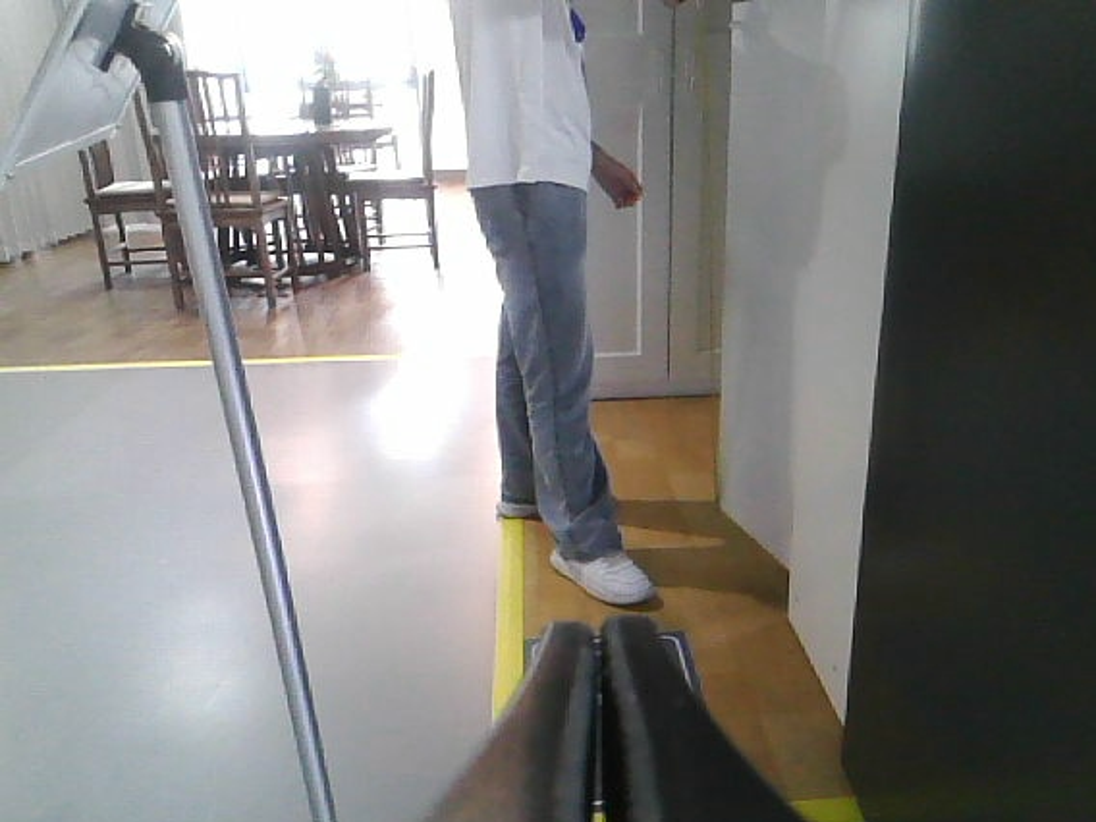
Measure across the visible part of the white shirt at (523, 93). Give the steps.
True size ≈ 22.3 cm
Edge pixels: (463, 99), (584, 88)
Apparent size = sqrt((584 - 463)^2 + (99 - 88)^2) = 121 px
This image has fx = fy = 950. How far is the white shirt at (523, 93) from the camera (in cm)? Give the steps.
Distance from the camera = focal length * true size / apparent size = 950 * 22.3 / 121 = 175.1 cm
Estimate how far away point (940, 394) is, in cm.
102.7
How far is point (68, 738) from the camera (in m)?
1.601
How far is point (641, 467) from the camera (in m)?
2.559
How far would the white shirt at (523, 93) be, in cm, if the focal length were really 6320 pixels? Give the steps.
Distance from the camera = focal length * true size / apparent size = 6320 * 22.3 / 121 = 1164.8 cm
